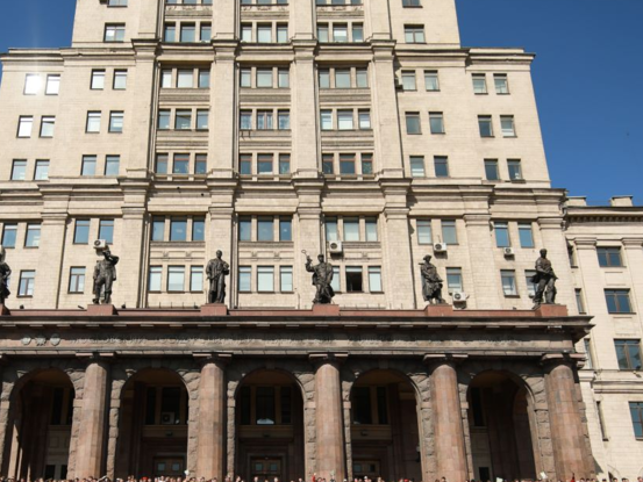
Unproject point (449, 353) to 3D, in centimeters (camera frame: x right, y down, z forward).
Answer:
(614, 567, 3024)

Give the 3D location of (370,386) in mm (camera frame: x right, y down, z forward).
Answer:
(2725, 8504, 34786)

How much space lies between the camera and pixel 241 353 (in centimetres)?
2879

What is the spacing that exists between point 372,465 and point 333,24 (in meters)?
30.9

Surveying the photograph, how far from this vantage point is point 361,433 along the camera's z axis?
109ft

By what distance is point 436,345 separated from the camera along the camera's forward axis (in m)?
30.4

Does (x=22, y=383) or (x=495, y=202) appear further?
(x=495, y=202)

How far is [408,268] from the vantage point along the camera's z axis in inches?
1482

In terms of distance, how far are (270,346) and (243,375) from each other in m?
1.95

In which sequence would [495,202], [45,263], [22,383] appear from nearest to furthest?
[22,383]
[45,263]
[495,202]

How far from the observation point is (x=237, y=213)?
3789 centimetres

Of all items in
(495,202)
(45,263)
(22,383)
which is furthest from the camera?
(495,202)

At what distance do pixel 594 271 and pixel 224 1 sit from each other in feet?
104

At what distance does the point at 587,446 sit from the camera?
29436mm

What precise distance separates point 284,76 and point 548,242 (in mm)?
20709

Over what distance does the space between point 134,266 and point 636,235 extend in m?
33.7

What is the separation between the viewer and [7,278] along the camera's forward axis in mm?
30789

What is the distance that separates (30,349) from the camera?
2762cm

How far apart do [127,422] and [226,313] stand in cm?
845

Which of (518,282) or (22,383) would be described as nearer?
(22,383)

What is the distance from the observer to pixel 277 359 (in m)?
29.2

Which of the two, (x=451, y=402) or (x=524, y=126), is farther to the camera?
(x=524, y=126)

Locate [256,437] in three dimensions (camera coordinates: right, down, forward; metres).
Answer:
(-3.68, 11.06, 32.57)
